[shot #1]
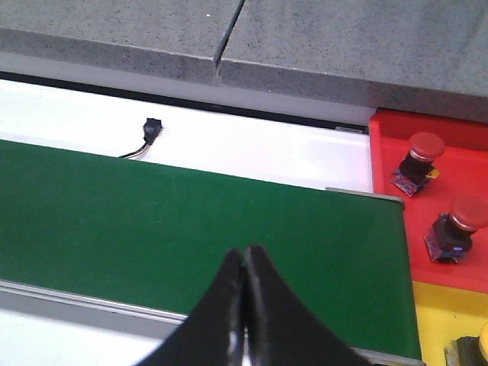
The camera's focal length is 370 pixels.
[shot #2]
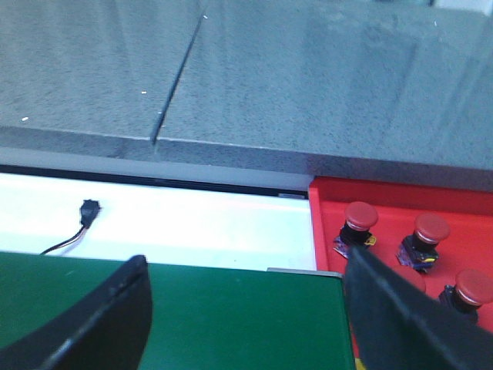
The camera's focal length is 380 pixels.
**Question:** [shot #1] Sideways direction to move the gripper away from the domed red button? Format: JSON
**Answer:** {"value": "left"}

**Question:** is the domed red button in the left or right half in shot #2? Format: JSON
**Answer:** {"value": "right"}

